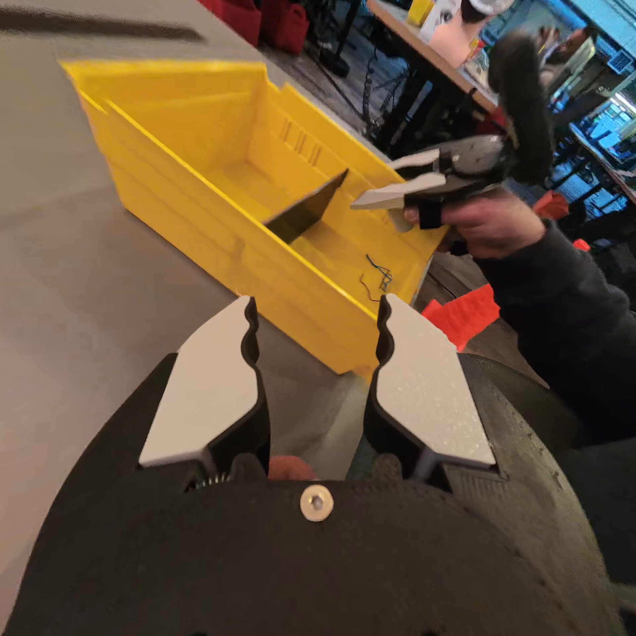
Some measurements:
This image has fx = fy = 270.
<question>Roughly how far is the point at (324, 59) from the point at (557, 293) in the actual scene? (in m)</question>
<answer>Approx. 3.868 m</answer>
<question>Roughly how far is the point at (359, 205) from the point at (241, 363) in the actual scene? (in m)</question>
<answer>Approx. 0.272 m</answer>
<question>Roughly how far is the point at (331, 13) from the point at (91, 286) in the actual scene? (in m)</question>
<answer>Approx. 4.802 m</answer>
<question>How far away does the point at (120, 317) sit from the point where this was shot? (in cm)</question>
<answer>Approx. 20.9 cm</answer>
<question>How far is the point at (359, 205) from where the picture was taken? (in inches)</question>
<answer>Approx. 12.0 in</answer>
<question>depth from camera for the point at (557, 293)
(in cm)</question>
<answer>Approx. 28.7 cm</answer>
